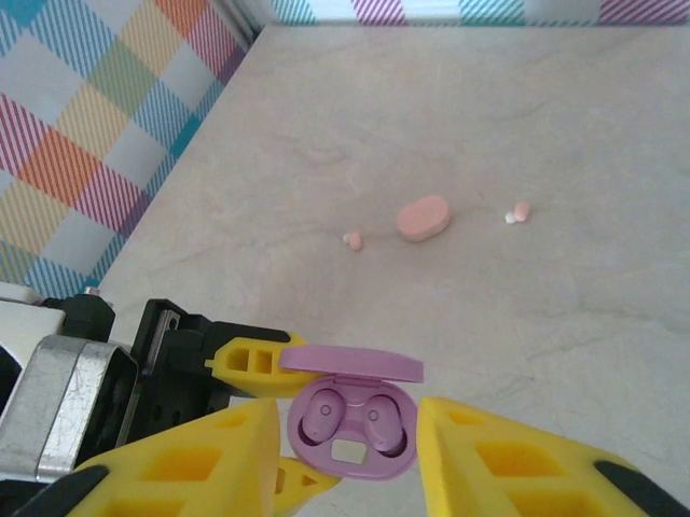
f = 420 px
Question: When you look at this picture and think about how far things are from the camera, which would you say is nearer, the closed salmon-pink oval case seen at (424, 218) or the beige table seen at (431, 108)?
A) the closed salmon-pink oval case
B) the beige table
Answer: A

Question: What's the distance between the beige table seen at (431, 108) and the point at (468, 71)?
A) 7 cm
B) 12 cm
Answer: A

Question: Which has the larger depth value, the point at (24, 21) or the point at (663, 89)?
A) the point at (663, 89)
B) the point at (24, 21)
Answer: B

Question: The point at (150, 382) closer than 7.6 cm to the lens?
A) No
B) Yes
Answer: A

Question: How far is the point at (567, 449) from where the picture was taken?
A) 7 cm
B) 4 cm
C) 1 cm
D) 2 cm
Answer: A

